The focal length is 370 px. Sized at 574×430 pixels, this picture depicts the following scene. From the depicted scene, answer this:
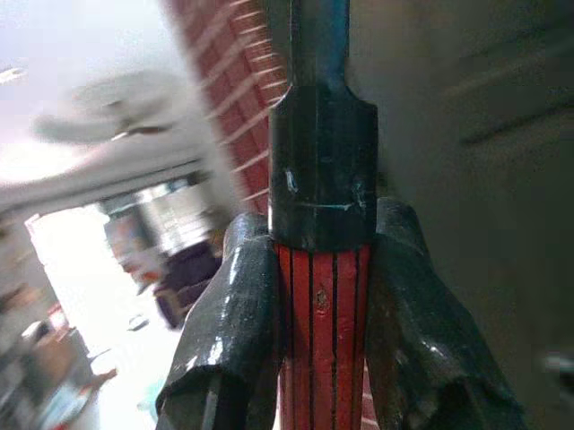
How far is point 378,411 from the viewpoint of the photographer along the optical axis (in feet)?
0.227

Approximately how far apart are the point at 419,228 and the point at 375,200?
0.073ft

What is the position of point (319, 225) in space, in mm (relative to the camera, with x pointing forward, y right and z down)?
(69, 6, 2)

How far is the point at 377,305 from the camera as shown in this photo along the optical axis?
0.069 meters

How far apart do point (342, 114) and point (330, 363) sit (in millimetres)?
51

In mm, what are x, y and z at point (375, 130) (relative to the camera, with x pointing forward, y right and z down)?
(72, 17, -17)

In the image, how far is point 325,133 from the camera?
0.066 meters

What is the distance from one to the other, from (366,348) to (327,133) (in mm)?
45

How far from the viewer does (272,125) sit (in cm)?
7.2

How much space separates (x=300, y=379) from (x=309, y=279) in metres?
0.025

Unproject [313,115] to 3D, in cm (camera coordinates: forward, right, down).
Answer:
(6.6, 0.4, -1.8)

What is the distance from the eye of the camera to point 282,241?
0.240 ft

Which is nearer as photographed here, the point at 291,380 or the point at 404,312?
the point at 404,312

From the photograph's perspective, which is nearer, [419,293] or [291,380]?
[419,293]

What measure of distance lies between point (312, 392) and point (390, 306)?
1.28 inches

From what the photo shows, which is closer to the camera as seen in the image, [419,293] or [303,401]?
[419,293]

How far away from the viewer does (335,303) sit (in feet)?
0.239

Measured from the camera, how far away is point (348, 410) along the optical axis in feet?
0.275

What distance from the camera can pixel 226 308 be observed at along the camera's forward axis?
6.0 centimetres

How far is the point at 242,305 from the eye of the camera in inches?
2.39
